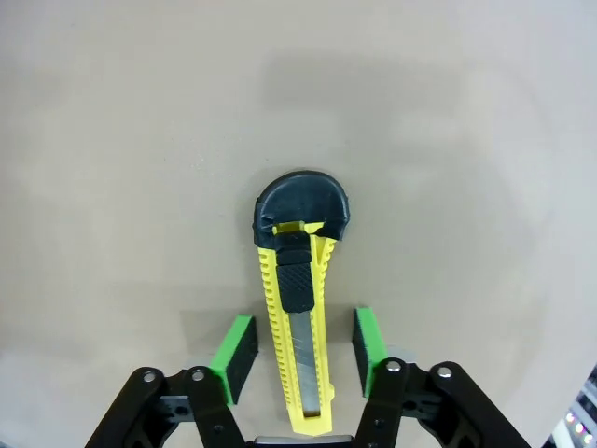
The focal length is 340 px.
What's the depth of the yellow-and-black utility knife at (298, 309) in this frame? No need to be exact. 14 centimetres.
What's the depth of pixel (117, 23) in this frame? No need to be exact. 11 centimetres.
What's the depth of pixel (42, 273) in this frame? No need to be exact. 14 centimetres.
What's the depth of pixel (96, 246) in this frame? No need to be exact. 14 centimetres.
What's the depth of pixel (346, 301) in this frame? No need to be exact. 15 centimetres.
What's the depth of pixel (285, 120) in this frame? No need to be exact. 12 centimetres.
